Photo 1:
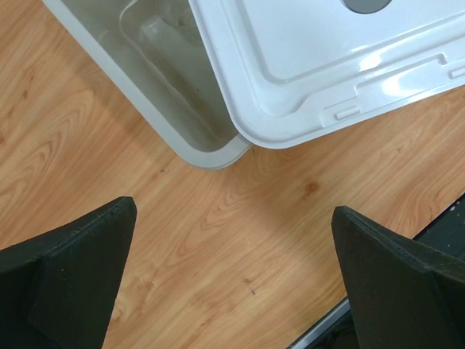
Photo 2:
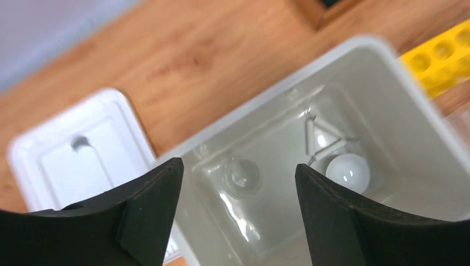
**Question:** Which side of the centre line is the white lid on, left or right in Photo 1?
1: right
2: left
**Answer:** 1: right

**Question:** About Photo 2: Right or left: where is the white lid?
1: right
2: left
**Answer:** 2: left

